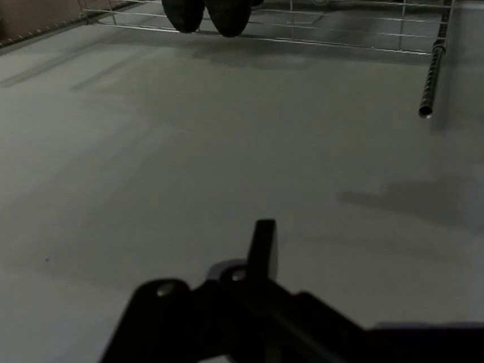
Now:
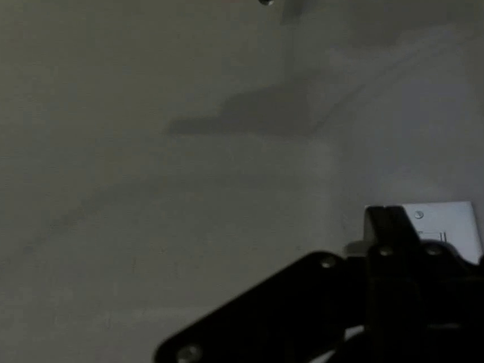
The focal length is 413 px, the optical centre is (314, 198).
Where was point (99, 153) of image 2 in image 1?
[284, 203]
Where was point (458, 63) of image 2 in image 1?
out of view
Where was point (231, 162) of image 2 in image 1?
[397, 235]
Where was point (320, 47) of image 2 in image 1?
[466, 160]
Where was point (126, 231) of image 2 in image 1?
[311, 268]
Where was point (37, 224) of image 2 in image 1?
[237, 246]
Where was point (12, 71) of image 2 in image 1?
[207, 125]
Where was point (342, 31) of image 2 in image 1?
out of view
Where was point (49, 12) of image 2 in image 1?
[234, 87]
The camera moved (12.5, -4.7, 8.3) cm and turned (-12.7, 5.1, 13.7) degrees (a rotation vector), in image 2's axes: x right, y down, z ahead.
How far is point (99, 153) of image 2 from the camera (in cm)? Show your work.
In image 1: (284, 203)
Lens distortion: small
With the camera's turn undone = (284, 203) rotated by (12.7, -5.1, -13.7) degrees = (237, 122)
Shift in x = 237 - 99 = 138 px
Pixels from centre = 237 - 314 = -77 px
Depth = (focal length * move right - pixels from centre * move ahead) / shift = (413 * 12.5 - (-77) * 8.3) / 138 = (5162.5 - (-639.1)) / 138 = 5801.6 / 138 = 42.0 cm
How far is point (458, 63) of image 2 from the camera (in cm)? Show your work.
In image 1: out of view, so can't triangulate
Estimated depth: about 43.5 cm
